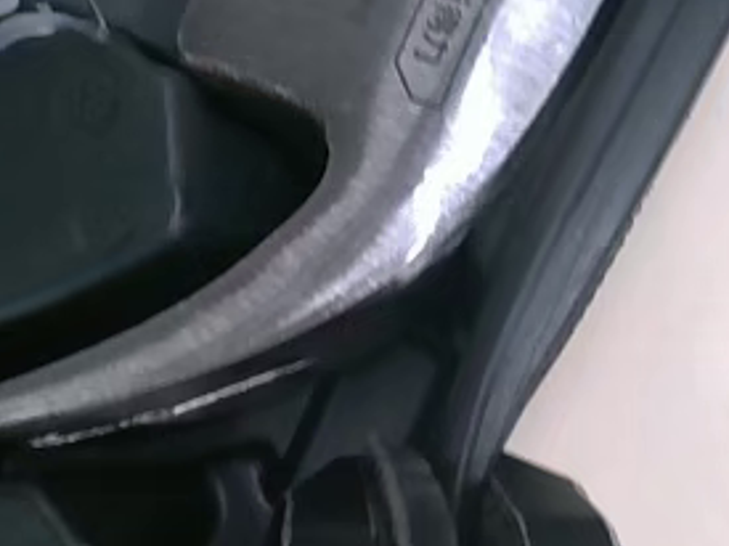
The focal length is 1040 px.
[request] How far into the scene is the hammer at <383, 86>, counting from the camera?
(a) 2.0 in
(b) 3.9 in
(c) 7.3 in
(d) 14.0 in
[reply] (b)
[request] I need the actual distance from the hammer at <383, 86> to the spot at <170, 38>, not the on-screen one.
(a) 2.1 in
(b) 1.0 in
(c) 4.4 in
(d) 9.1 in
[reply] (b)
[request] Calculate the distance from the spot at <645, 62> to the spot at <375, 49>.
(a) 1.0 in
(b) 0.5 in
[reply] (a)
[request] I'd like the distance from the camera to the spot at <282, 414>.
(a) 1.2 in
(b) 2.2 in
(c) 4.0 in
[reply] (c)
